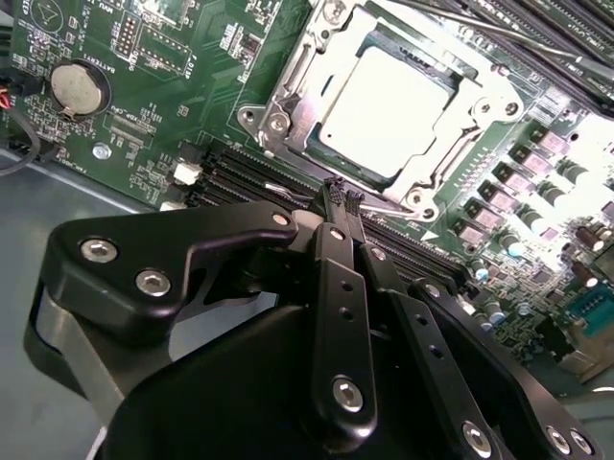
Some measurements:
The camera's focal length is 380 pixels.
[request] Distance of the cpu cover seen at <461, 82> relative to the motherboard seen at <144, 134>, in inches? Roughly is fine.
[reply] About 5in
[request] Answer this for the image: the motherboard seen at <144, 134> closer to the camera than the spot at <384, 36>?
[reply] No
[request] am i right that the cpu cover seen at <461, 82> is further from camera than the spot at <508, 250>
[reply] No
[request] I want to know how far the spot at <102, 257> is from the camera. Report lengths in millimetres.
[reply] About 72mm
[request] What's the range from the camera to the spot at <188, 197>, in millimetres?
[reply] About 166mm
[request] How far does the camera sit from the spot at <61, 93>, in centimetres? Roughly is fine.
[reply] About 15cm
